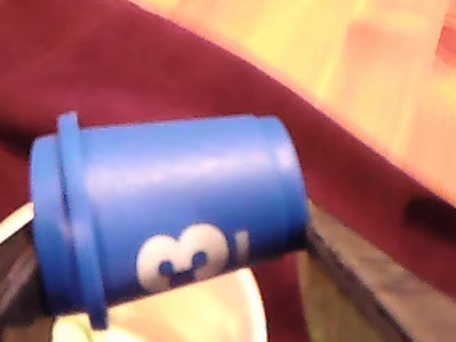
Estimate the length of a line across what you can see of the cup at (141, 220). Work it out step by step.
Real size ≈ 4.5 cm
Edges: (34, 220), (307, 220)
Size in the image = 307 − 34 = 273 px
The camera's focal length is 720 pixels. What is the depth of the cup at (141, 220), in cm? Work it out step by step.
Distance = focal length × real size ÷ size in the image = 720 × 4.5 ÷ 273 = 11.9 cm
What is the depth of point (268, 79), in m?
0.35
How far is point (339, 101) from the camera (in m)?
0.36
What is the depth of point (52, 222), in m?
0.11
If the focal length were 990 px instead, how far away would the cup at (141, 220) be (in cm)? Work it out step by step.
Distance = focal length × real size ÷ size in the image = 990 × 4.5 ÷ 273 = 16.3 cm
